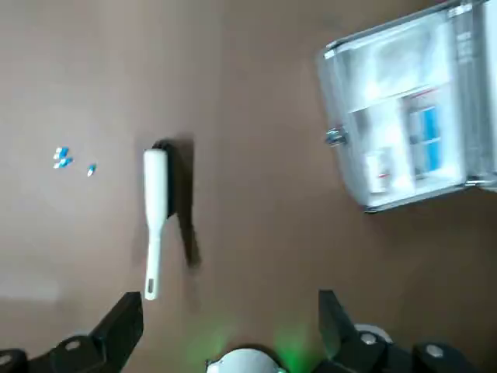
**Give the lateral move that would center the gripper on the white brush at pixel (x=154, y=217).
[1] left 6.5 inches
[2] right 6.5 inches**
1

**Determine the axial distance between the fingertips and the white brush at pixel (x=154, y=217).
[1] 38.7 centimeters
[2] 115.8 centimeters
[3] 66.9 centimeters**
1

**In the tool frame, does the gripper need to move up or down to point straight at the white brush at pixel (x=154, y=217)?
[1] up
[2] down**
2

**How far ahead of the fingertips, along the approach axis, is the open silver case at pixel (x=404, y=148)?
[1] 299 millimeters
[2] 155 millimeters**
1

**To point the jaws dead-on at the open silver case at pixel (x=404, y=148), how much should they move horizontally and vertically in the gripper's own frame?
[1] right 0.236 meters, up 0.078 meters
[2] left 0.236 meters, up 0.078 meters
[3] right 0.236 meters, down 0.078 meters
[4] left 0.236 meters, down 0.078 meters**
1

